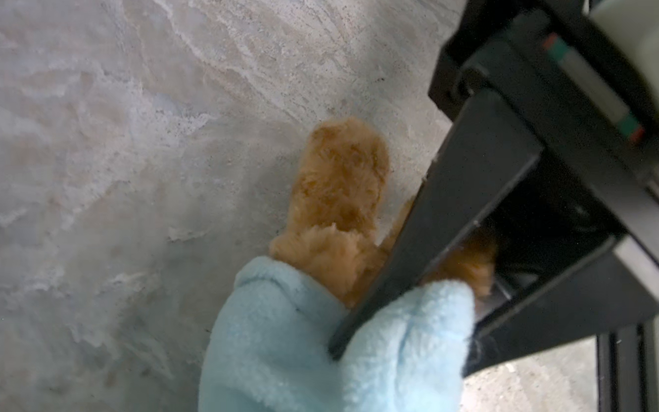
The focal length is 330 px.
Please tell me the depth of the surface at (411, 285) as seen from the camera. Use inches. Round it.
roughly 3 in
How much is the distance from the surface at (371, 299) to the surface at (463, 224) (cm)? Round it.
roughly 3 cm
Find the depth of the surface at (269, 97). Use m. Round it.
roughly 0.27 m
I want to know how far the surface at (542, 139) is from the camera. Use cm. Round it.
roughly 7 cm
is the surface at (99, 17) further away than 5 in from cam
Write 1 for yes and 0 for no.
1
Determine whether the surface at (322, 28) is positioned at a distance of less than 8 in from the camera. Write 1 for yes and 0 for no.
0
